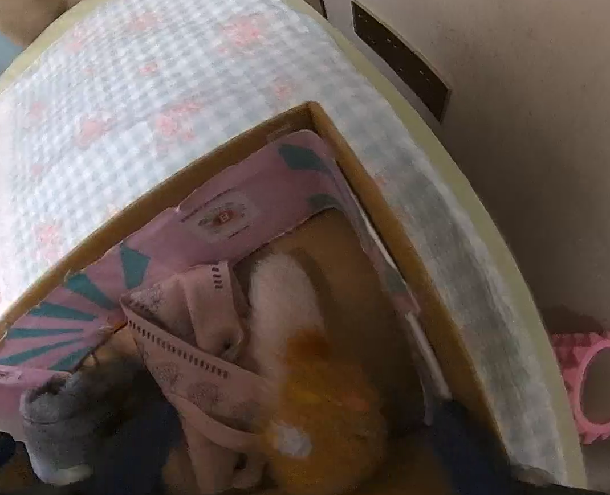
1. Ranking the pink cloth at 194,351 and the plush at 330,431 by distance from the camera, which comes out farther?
The pink cloth lies farther out.
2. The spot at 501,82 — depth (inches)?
Its depth is about 11.8 in.
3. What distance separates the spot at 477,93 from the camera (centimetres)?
Depth: 35.1 cm.
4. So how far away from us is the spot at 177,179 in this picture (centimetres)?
The spot at 177,179 sits about 12.6 cm away.
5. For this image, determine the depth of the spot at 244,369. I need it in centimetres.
It's 17.6 cm away.
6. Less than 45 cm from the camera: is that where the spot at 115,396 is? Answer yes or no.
Yes.
